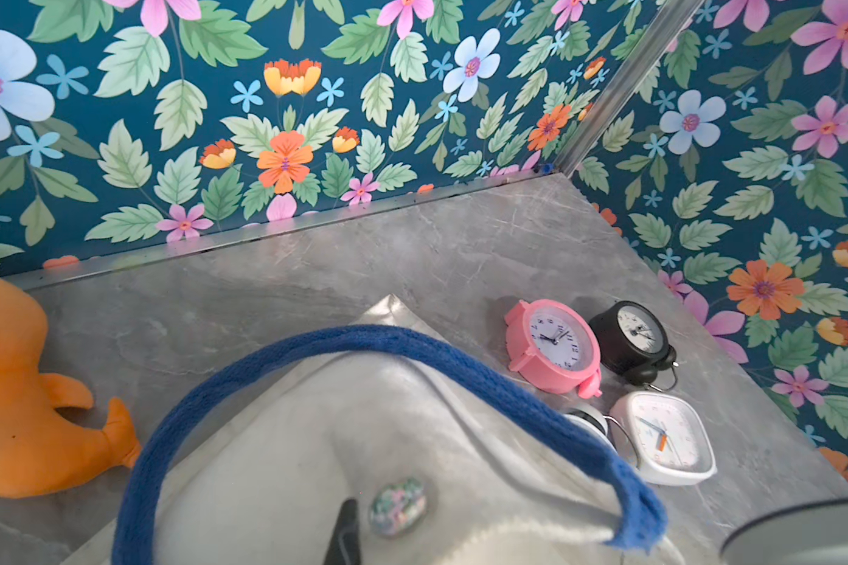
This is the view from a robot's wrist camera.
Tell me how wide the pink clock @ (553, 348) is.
11.6 centimeters
